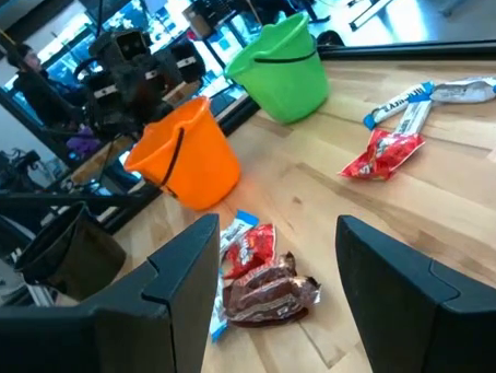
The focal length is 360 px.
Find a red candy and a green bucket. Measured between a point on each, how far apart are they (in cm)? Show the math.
Red candy: at (391, 148), depth ≈ 37.7 cm
Green bucket: at (274, 68), depth ≈ 52.8 cm
Offset in the image plane ≈ 17.3 cm
Depth offset = 52.8 − 37.7 = 15.1 cm
Distance = √(offset in the image plane² + depth offset²) = √(17.3² + 15.1²) = 23.0 cm
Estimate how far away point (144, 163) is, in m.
0.484
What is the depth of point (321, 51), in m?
0.773
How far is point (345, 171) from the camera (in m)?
0.408
